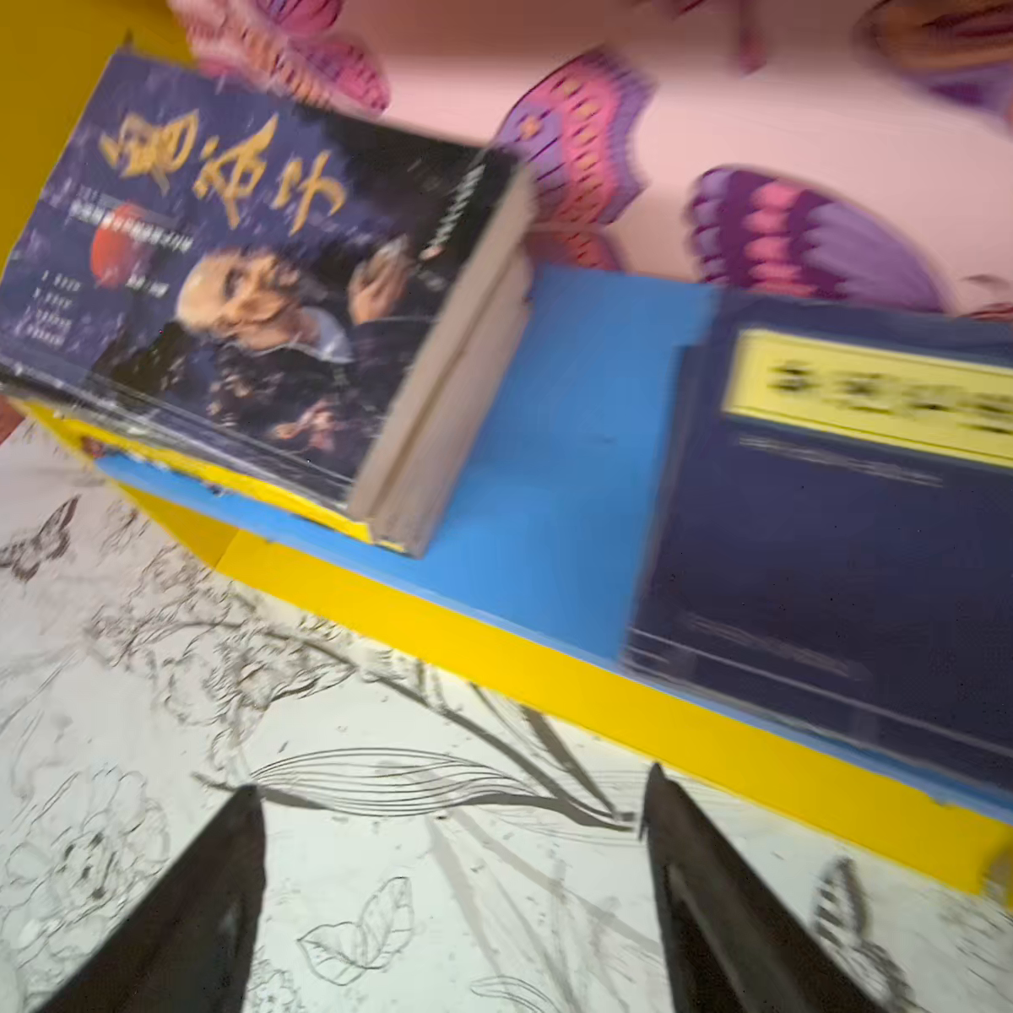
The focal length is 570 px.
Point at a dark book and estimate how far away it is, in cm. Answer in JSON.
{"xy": [263, 279], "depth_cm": 21.8}
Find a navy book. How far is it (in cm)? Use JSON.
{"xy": [961, 567], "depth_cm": 17.0}
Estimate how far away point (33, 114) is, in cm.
26.1
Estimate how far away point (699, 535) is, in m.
0.192
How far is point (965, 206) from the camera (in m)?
0.305
